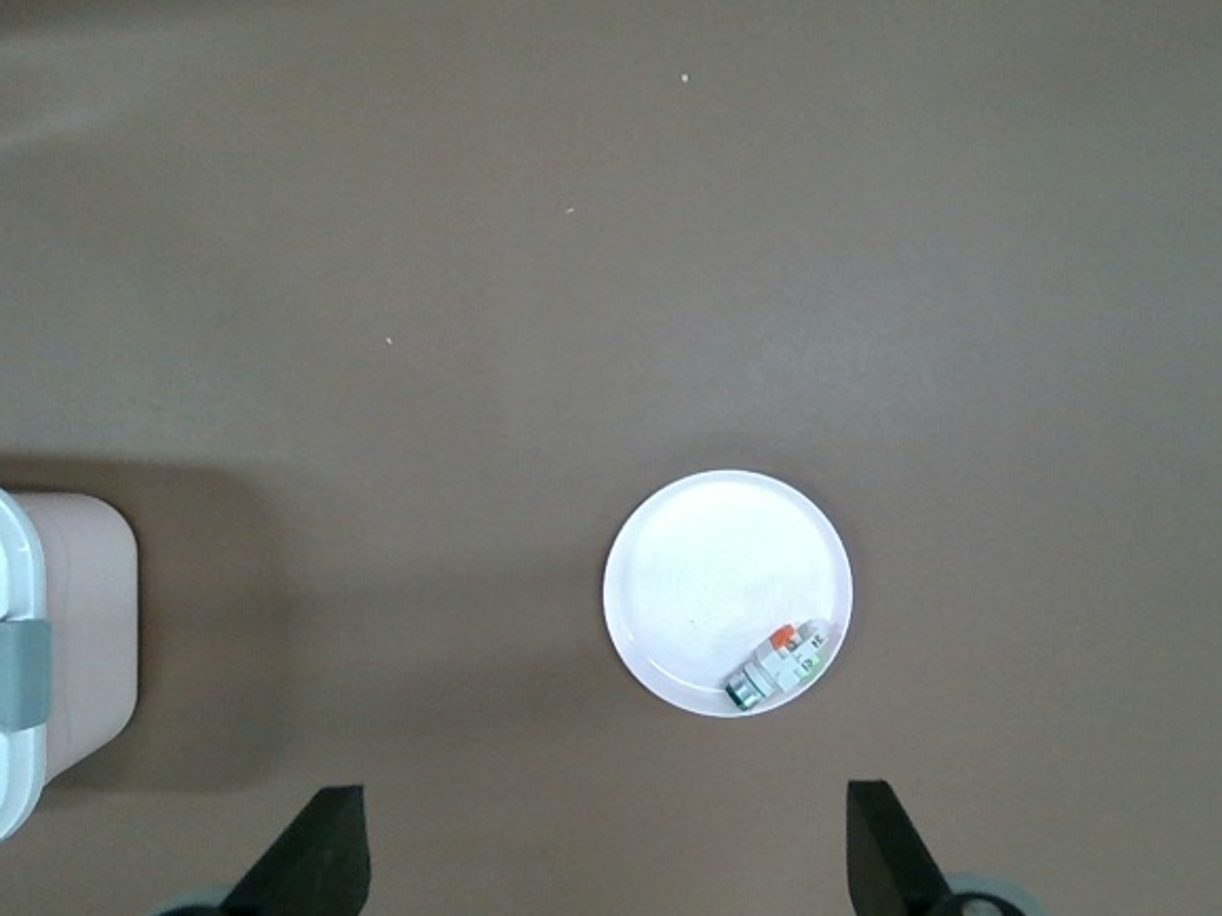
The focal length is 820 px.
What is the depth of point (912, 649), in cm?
62.1
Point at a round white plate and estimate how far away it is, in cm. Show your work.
Pixel: (729, 556)
Edge pixels: (604, 594), (851, 594)
Span in pixels = 851 − 604 = 247 px
Physical span ≈ 18.3 cm
Distance from the camera = focal length × physical span ÷ span in pixels = 820 × 18.3 ÷ 247 = 60.8 cm
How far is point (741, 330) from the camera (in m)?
0.607
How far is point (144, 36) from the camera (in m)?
0.602
